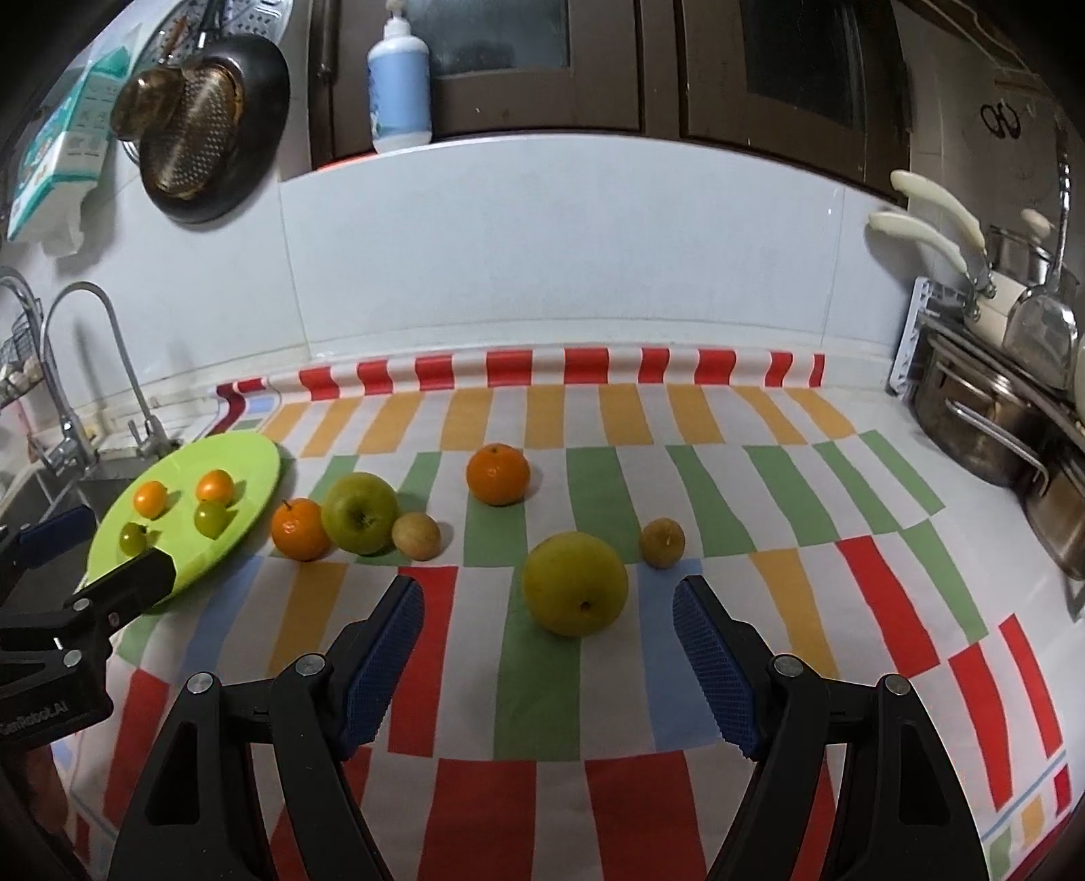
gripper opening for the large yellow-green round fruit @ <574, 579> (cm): 4.6
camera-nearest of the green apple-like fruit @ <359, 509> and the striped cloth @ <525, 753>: striped cloth
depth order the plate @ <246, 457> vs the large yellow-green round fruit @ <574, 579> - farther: plate
